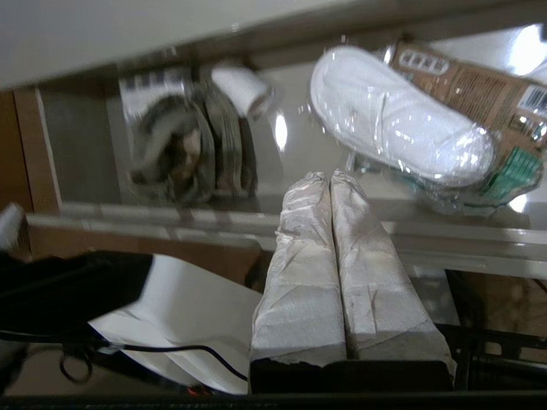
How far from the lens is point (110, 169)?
910 millimetres

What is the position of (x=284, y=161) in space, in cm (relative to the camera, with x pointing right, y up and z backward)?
(2.1, 8.1, -68.9)

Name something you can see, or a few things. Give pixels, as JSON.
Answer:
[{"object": "slippers", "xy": [397, 119]}]

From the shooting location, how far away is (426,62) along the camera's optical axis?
474 millimetres

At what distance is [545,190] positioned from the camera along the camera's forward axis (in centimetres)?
47.5

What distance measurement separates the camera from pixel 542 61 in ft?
1.467

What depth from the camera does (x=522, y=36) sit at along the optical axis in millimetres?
457

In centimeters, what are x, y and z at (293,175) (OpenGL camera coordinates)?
(3.7, 5.3, -67.6)

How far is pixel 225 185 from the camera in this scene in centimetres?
69.5

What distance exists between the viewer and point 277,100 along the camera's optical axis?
67.0cm

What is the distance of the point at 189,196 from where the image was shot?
69.0 centimetres
